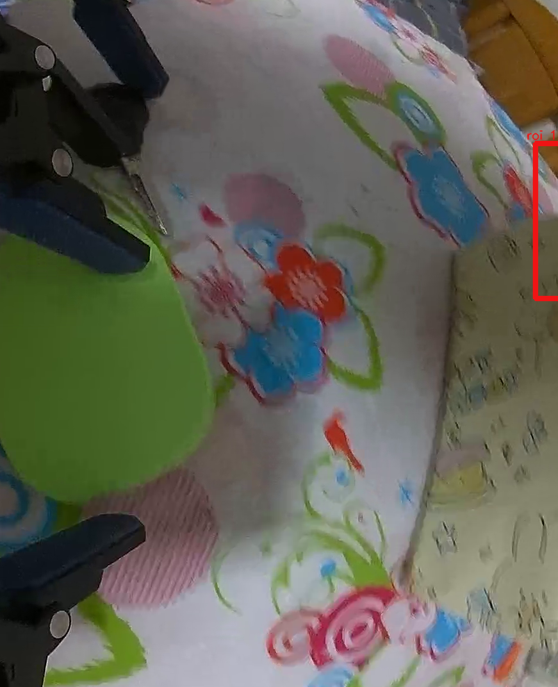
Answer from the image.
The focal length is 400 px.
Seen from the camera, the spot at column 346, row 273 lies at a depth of 17.5 centimetres.
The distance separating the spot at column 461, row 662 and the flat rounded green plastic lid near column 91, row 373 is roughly 32.0 centimetres.
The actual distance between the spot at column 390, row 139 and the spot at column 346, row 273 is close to 10.7 centimetres.
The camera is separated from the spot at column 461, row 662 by 20.4 centimetres.
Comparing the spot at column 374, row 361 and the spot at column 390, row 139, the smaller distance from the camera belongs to the spot at column 374, row 361.
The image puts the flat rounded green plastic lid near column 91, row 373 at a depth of 11.0 centimetres.
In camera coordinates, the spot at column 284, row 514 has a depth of 14.5 centimetres.
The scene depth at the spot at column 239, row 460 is 13.9 centimetres.
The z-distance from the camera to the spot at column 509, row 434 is 14.9 centimetres.
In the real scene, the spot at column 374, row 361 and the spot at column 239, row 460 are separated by 7.7 centimetres, point to point.
